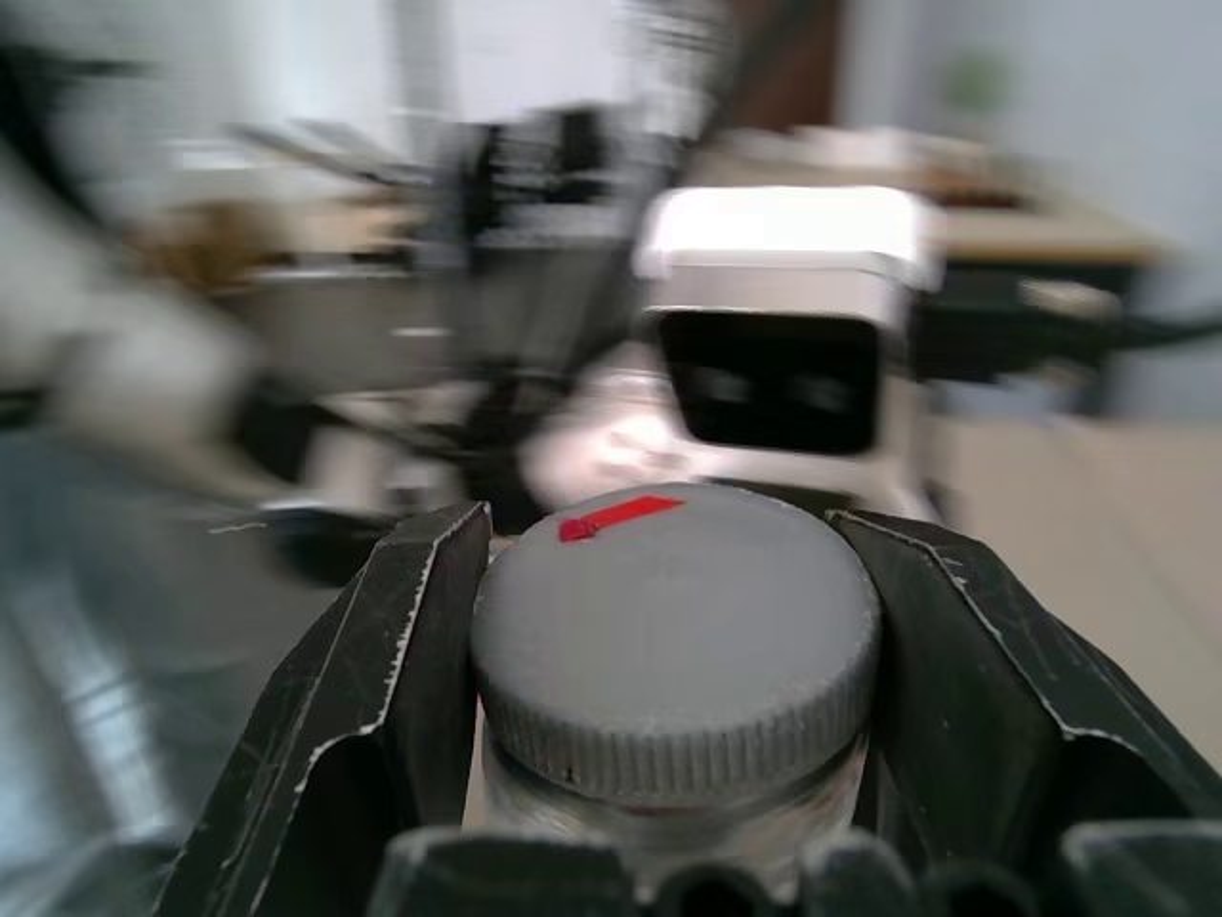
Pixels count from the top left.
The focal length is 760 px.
Would a 3 centimetres slot accommodate the grey lid seen at (x=667, y=639) widthwise?
A. No
B. Yes
A
For this image, determine the depth of the grey lid seen at (x=667, y=639).
A. 8 centimetres
B. 4 centimetres
C. 17 centimetres
A
